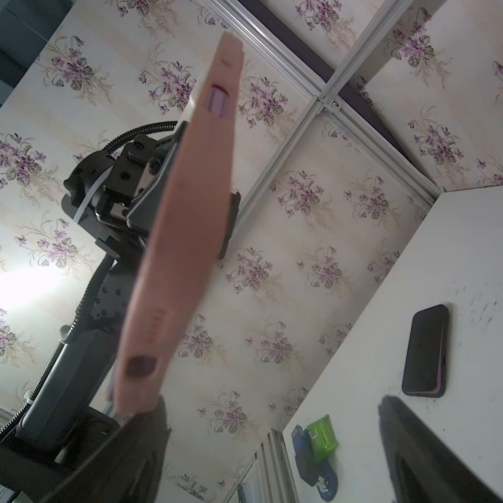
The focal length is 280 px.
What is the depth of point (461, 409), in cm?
38.8
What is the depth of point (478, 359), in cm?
40.7
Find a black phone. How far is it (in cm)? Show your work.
Location: (425, 360)
Edge pixels: (422, 396), (428, 308)
Span in pixels = sqrt((428 - 422)^2 + (396 - 308)^2) = 88 px
Real span: about 14.7 cm
Depth = focal length * real span / span in pixels = 280 * 14.7 / 88 = 46.8 cm
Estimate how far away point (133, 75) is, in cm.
65.0
